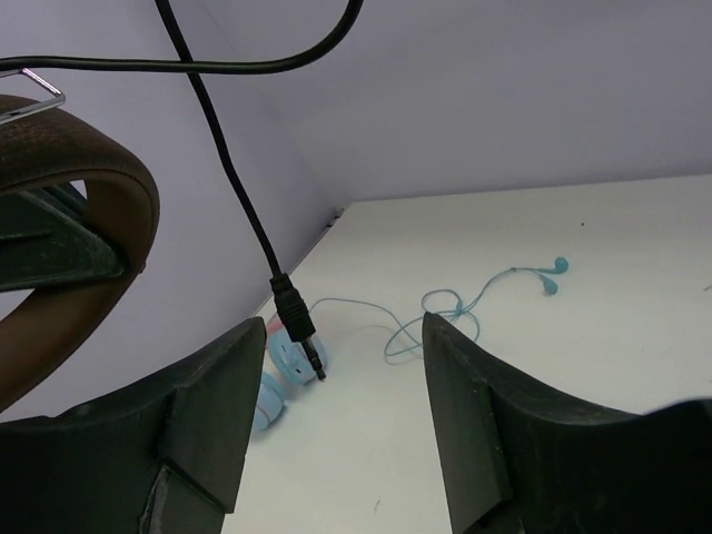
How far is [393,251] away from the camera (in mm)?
733

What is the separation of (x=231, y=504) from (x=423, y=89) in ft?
2.176

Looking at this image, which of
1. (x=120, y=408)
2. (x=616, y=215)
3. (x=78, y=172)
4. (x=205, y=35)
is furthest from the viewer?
(x=205, y=35)

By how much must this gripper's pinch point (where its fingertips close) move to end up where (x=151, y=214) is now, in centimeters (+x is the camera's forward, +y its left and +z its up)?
(3.1, 8.0, 4.2)

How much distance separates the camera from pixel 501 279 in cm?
56.0

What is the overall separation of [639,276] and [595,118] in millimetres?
223

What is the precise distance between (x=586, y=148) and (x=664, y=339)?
0.987 feet

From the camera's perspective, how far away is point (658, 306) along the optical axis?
1.394 ft

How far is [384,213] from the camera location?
853mm

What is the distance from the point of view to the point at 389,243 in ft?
2.486

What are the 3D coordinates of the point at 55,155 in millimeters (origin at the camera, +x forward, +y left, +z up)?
(115, 80, 30)

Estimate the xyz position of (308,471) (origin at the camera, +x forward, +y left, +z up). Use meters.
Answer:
(0.484, 0.055, -0.222)

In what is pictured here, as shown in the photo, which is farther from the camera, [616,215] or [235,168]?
[235,168]

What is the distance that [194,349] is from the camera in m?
0.799

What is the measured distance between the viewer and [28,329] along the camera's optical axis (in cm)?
19.2

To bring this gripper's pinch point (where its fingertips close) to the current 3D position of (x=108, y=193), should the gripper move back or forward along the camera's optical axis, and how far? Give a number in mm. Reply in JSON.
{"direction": "forward", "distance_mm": 25}

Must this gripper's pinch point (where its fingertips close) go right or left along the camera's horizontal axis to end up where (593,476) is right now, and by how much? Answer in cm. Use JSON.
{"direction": "right", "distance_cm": 3.0}

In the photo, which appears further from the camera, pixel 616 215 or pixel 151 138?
pixel 151 138

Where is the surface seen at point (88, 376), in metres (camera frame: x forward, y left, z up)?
(0.681, 0.422, -0.166)

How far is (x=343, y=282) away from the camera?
0.738 metres

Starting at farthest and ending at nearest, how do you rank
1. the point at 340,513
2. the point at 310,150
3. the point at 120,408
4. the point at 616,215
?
1. the point at 310,150
2. the point at 616,215
3. the point at 340,513
4. the point at 120,408

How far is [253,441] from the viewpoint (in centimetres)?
56.3

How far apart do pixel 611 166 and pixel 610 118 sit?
0.229 feet

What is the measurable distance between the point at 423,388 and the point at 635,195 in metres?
0.367

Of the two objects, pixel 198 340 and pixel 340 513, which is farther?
pixel 198 340

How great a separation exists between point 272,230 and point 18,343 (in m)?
0.729

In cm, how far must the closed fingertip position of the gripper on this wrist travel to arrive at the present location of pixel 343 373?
44.1
